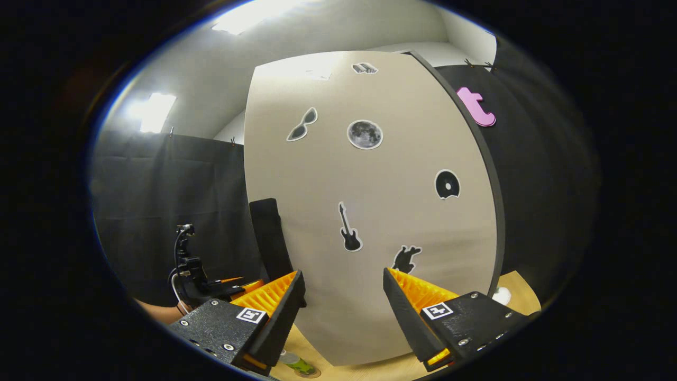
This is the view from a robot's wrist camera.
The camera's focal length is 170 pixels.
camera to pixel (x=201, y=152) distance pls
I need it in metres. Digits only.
0.855
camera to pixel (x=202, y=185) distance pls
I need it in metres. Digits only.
0.838
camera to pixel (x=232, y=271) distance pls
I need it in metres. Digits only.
0.798
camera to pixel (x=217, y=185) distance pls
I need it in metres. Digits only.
0.816
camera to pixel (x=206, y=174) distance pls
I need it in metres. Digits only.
0.837
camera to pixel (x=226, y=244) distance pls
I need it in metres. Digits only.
0.808
